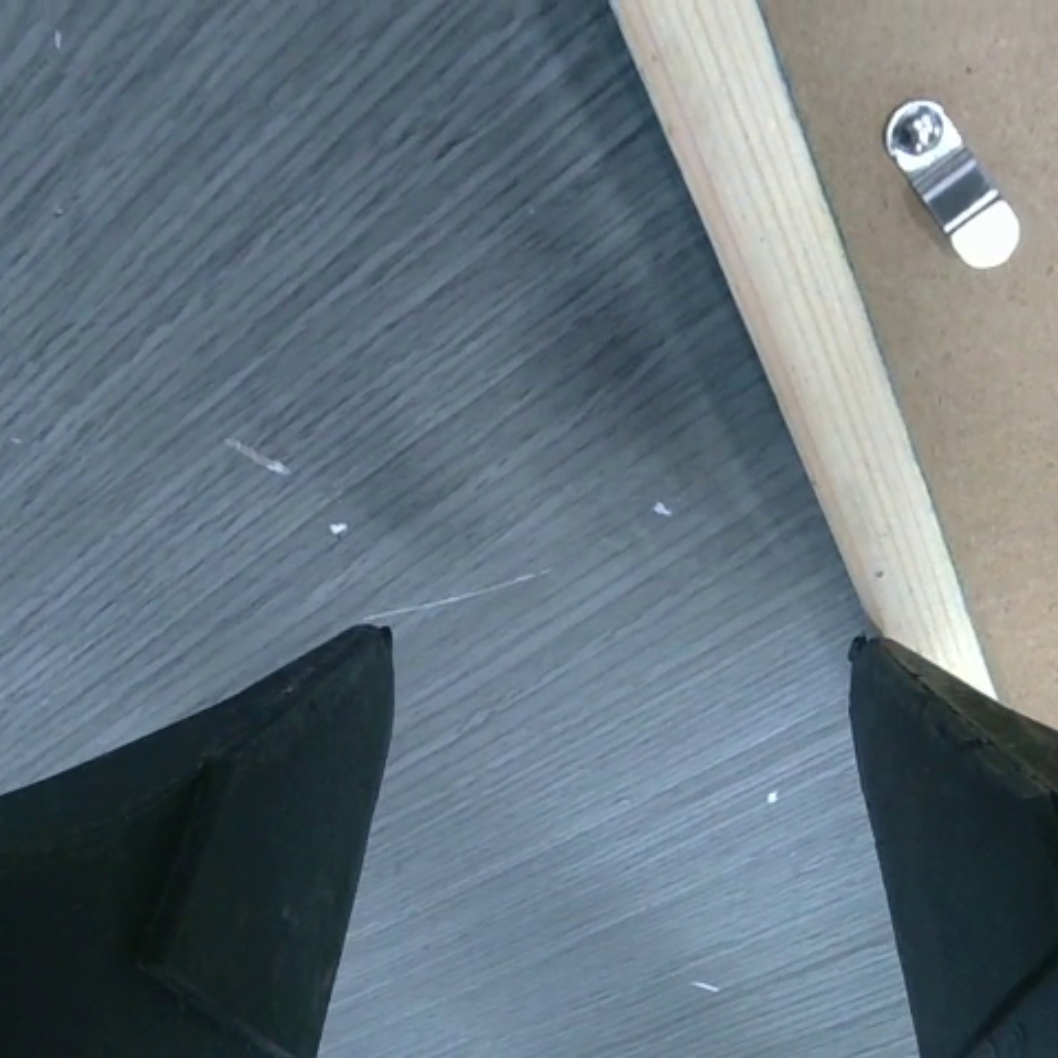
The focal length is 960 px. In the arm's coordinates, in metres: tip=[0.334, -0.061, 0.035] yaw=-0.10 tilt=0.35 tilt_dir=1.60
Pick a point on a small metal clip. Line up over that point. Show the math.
Small metal clip: pixel (931, 155)
Spot straight below the gripper: (627, 578)
Error right in the image ~ 0.040 m
Error up in the image ~ 0.070 m
Image right, in the arm's axes = (cos(yaw), sin(yaw)) = (cos(-0.10), sin(-0.10)) = (0.995, -0.100)
Image up, in the arm's axes = (-sin(yaw), cos(yaw)) = (0.100, 0.995)
Move = error right * image right + error up * image up = 0.040 * (0.995, -0.100) + 0.070 * (0.100, 0.995) = (0.047, 0.066) m
Goal = tip + move = (0.334, -0.061) + (0.047, 0.066) = (0.381, 0.005) m
Distance to move = sqrt(0.047**2 + 0.066**2) = 0.081 m
Lined up already (within 0.02 m)? 0.081 >= 0.02, so no
